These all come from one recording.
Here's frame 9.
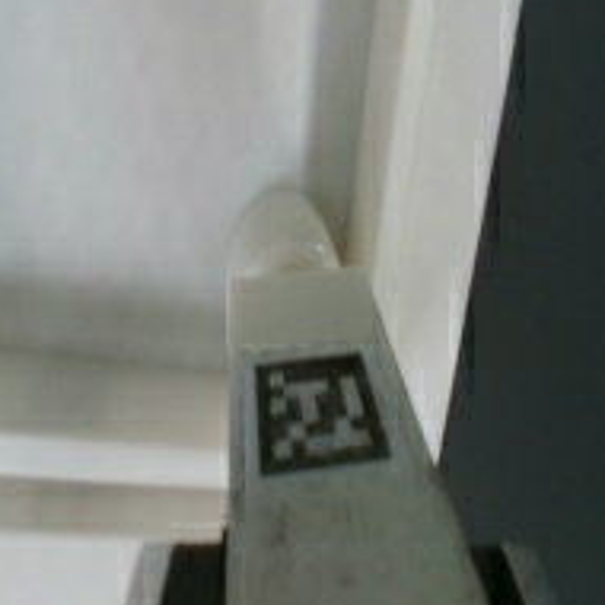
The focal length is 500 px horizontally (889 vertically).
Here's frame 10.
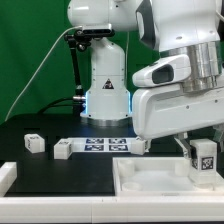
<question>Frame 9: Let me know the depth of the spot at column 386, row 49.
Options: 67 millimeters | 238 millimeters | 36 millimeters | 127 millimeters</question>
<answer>127 millimeters</answer>
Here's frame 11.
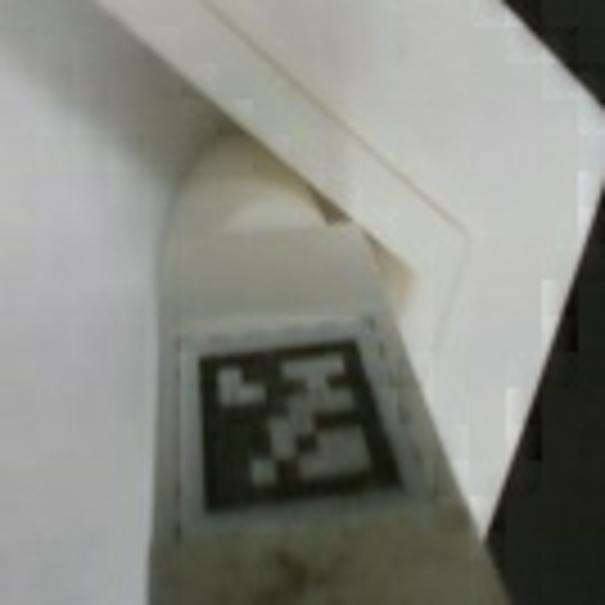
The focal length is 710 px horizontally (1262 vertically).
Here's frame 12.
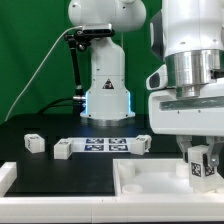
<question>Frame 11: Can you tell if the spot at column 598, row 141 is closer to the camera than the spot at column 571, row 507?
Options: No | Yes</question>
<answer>Yes</answer>
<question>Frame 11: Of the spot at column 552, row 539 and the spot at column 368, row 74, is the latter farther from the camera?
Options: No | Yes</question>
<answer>No</answer>
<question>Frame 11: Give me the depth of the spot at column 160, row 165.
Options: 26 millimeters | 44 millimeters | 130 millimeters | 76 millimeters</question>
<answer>130 millimeters</answer>
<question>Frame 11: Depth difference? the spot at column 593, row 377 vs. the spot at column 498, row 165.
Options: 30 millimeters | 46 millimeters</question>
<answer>46 millimeters</answer>
